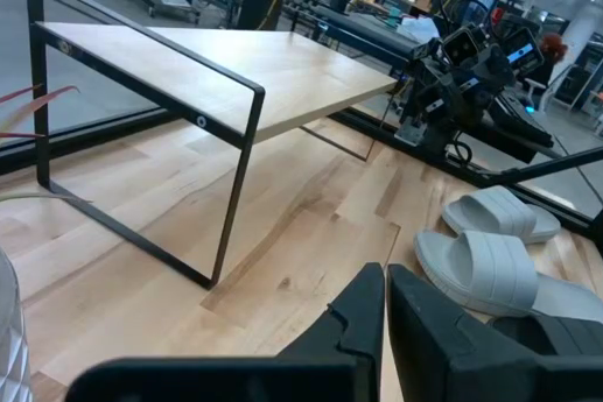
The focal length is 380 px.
Is the tool tip closer to the light grey slide near (478, 266) or the potted plant? -> The potted plant
